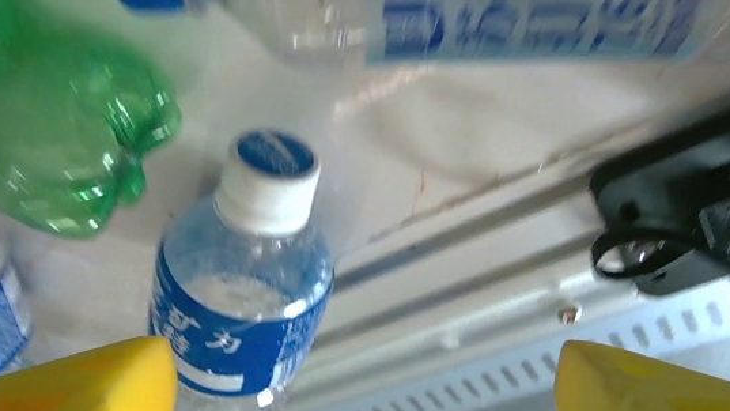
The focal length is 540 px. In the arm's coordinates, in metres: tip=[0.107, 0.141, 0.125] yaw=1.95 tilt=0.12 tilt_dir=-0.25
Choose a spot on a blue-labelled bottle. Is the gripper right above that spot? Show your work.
Blue-labelled bottle: at (241, 310)
Going straight down, the gripper lands at: (390, 99)
Gap right in the image ~ -0.044 m
Gap up in the image ~ -0.047 m
Image right, in the arm's axes = (cos(yaw), sin(yaw)) = (cos(1.95), sin(1.95)) = (-0.370, 0.929)
Image up, in the arm's axes = (-sin(yaw), cos(yaw)) = (-0.929, -0.370)
Move = gap right * image right + gap up * image up = -0.044 * (-0.370, 0.929) + (-0.047) * (-0.929, -0.370) = (0.060, -0.023) m
Goal = tip + move = (0.107, 0.141) + (0.060, -0.023) = (0.167, 0.118) m
Length of the move = sqrt(0.060**2 + (-0.023)**2) = 0.064 m
Lined up (within 0.02 m)? 0.064 >= 0.02, so no
